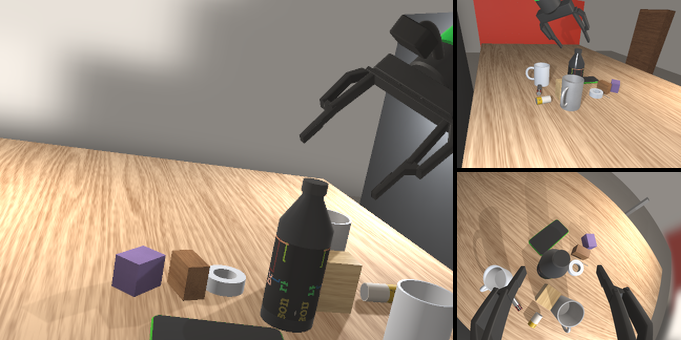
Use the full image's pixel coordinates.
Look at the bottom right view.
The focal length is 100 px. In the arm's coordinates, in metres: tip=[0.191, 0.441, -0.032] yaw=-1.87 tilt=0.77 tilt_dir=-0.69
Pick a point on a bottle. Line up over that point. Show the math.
Bottle: at (548, 265)
Where the gripper would land, going straight down: (552, 272)
Gap right in the image: about -0.009 m
Gap up in the image: about 0.013 m
Image right, in the arm's axes = (cos(yaw), sin(yaw)) = (cos(-1.87), sin(-1.87)) = (-0.295, -0.956)
Image up, in the arm's axes = (-sin(yaw), cos(yaw)) = (0.956, -0.295)
Move = gap right * image right + gap up * image up = -0.009 * (-0.295, -0.956) + 0.013 * (0.956, -0.295) = (0.015, 0.005) m
New position = tip + move = (0.191, 0.441) + (0.015, 0.005) = (0.206, 0.446) m
Distance to move = sqrt(0.015^2 + 0.005^2) = 0.016 m
Lined up to begin with (within 0.02 m)? 0.016 < 0.02, so yes
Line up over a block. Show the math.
Block: at (547, 296)
Where the gripper would land, going straight down: (552, 272)
Gap right in the image: about 0.001 m
Gap up in the image: about -0.058 m
Image right, in the arm's axes = (cos(yaw), sin(yaw)) = (cos(-1.87), sin(-1.87)) = (-0.295, -0.956)
Image up, in the arm's axes = (-sin(yaw), cos(yaw)) = (0.956, -0.295)
Move = gap right * image right + gap up * image up = 0.001 * (-0.295, -0.956) + (-0.058) * (0.956, -0.295) = (-0.056, 0.016) m
New position = tip + move = (0.191, 0.441) + (-0.056, 0.016) = (0.135, 0.457) m
Distance to move = sqrt((-0.056)^2 + 0.016^2) = 0.058 m
Lined up to begin with (within 0.02 m)? 0.058 >= 0.02, so no
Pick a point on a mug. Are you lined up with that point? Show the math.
Mug: at (568, 312)
Where the gripper would land, going straight down: (552, 272)
Gap right in the image: about 0.075 m
Gap up in the image: about -0.127 m
Image right, in the arm's axes = (cos(yaw), sin(yaw)) = (cos(-1.87), sin(-1.87)) = (-0.295, -0.956)
Image up, in the arm's axes = (-sin(yaw), cos(yaw)) = (0.956, -0.295)
Move = gap right * image right + gap up * image up = 0.075 * (-0.295, -0.956) + (-0.127) * (0.956, -0.295) = (-0.144, -0.034) m
New position = tip + move = (0.191, 0.441) + (-0.144, -0.034) = (0.047, 0.407) m
Distance to move = sqrt((-0.144)^2 + (-0.034)^2) = 0.148 m
Lined up (within 0.02 m)? 0.148 >= 0.02, so no
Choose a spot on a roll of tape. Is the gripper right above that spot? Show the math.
Roll of tape: at (579, 267)
Where the gripper would land, going straight down: (552, 272)
Gap right in the image: about 0.126 m
Gap up in the image: about 0.030 m
Image right, in the arm's axes = (cos(yaw), sin(yaw)) = (cos(-1.87), sin(-1.87)) = (-0.295, -0.956)
Image up, in the arm's axes = (-sin(yaw), cos(yaw)) = (0.956, -0.295)
Move = gap right * image right + gap up * image up = 0.126 * (-0.295, -0.956) + 0.030 * (0.956, -0.295) = (-0.008, -0.129) m
New position = tip + move = (0.191, 0.441) + (-0.008, -0.129) = (0.183, 0.312) m
Distance to move = sqrt((-0.008)^2 + (-0.129)^2) = 0.129 m
Lined up (within 0.02 m)? 0.129 >= 0.02, so no
